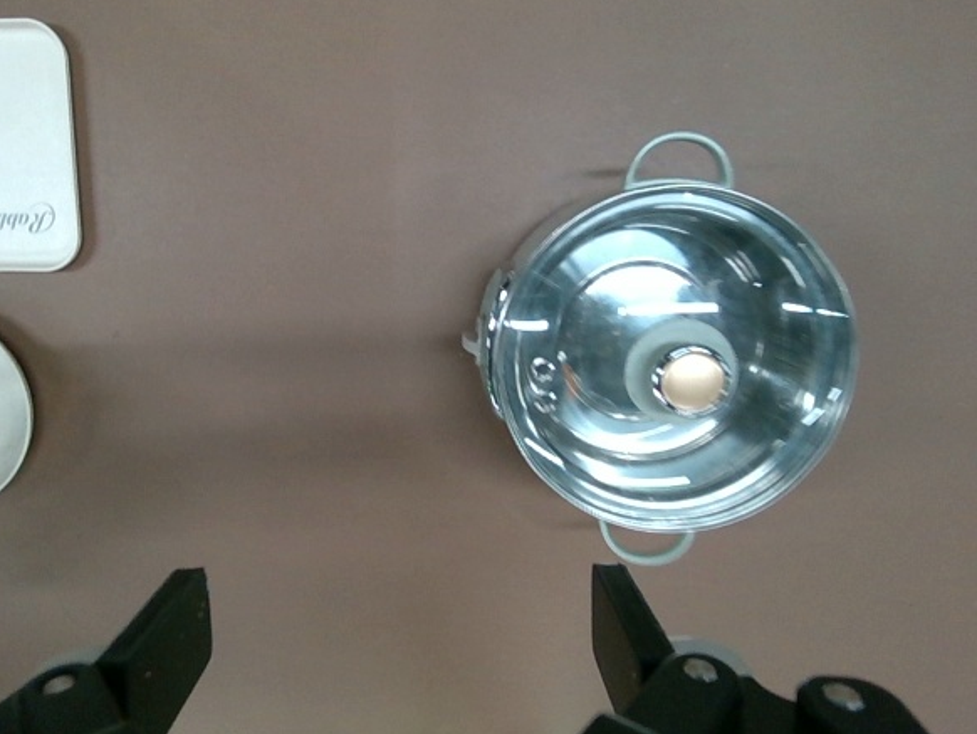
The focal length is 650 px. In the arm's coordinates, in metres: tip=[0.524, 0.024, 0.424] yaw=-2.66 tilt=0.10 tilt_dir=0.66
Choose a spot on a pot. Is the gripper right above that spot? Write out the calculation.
Pot: at (670, 377)
Spot straight below the gripper: (473, 343)
Offset right in the picture ≈ 0.128 m
Offset up in the picture ≈ 0.004 m
Picture right, in the arm's axes = (cos(yaw), sin(yaw)) = (cos(-2.66), sin(-2.66)) = (-0.886, -0.463)
Picture up, in the arm's axes = (-sin(yaw), cos(yaw)) = (0.463, -0.886)
Move = offset right × picture right + offset up × picture up = 0.128 × (-0.886, -0.463) + 0.004 × (0.463, -0.886) = (-0.112, -0.063) m
Target = tip + move = (0.524, 0.024) + (-0.112, -0.063) = (0.412, -0.039) m
Length of the move = √((-0.112)² + (-0.063)²) = 0.129 m
Lined up (within 0.02 m)? 0.129 ≥ 0.02, so no
